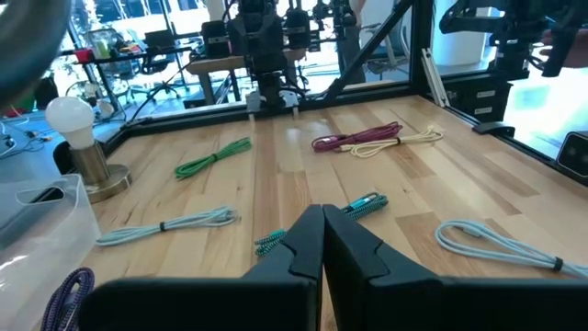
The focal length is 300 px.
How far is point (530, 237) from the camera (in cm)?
29.0
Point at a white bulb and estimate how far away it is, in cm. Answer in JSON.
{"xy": [68, 113], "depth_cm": 42.4}
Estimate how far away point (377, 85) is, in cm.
76.7
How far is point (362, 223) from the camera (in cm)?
34.0
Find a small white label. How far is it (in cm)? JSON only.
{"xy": [482, 110], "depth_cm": 75.4}
